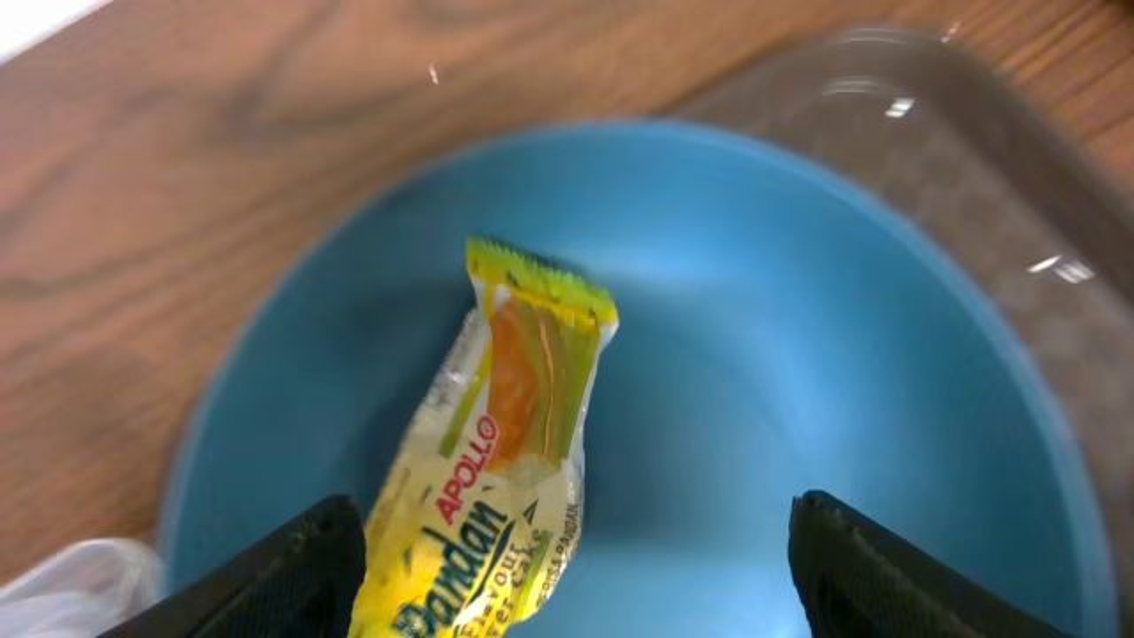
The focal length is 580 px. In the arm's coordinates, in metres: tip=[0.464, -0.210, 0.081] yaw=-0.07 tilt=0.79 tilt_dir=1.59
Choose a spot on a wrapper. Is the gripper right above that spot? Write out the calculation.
Wrapper: pixel (505, 463)
Where the gripper would land: (586, 520)
Error right in the picture ≈ -0.022 m
Error up in the picture ≈ 0.014 m
Picture right, in the arm's axes = (cos(yaw), sin(yaw)) = (cos(-0.07), sin(-0.07)) = (0.998, -0.070)
Picture up, in the arm's axes = (-sin(yaw), cos(yaw)) = (0.070, 0.998)
Move = error right × picture right + error up × picture up = -0.022 × (0.998, -0.070) + 0.014 × (0.070, 0.998) = (-0.021, 0.016) m
Target = tip + move = (0.464, -0.210) + (-0.021, 0.016) = (0.443, -0.194) m
Length of the move = √((-0.021)² + 0.016²) = 0.026 m
Lined up (within 0.02 m)? 0.026 ≥ 0.02, so no
